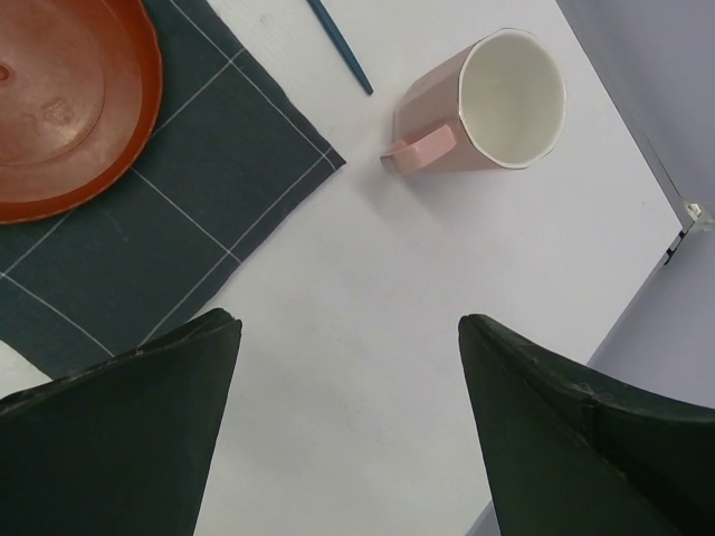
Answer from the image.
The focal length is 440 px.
How far does the camera sit from the pink mug at (491, 106) in millimeters? No need to be exact.
=> 323 mm, roughly.
How far does the camera sit from pixel (587, 248) in millimeters? No need to be exact.
=> 458 mm, roughly.
How far does the camera sit from the plate at (67, 101) in millimeters? No need to be exact.
=> 263 mm, roughly.
